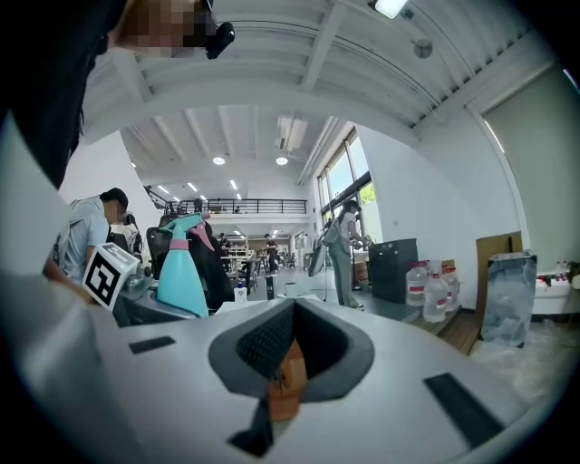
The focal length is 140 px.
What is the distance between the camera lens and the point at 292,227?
7145 mm

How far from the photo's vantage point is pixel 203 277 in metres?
1.091

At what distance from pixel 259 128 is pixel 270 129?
0.440 metres

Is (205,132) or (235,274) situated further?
(205,132)

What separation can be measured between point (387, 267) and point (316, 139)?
5505 millimetres

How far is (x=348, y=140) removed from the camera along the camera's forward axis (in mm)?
3964

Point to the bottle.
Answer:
(180, 277)

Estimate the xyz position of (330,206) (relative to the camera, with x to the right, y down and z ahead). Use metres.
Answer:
(1.416, -1.004, 5.323)

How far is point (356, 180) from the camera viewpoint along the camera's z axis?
360.8 centimetres

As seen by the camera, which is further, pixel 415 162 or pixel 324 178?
pixel 324 178

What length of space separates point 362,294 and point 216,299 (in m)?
2.404

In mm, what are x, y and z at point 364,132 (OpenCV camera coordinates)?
(1745, -2465, 2771)

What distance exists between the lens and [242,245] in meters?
6.921

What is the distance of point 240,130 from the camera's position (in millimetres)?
4768

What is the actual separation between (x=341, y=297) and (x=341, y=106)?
237.5 cm

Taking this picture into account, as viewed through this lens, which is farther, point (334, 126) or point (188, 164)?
point (188, 164)

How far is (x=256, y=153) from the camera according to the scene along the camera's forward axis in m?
6.068

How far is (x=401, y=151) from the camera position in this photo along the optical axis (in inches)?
76.81
